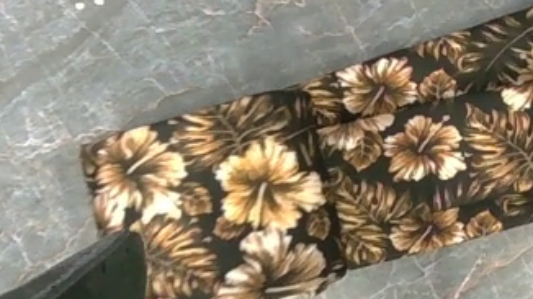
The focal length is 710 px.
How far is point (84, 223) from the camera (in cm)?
25.0
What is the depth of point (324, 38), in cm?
24.1
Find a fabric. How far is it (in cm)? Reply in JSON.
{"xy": [479, 133], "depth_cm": 22.9}
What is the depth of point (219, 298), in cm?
19.3
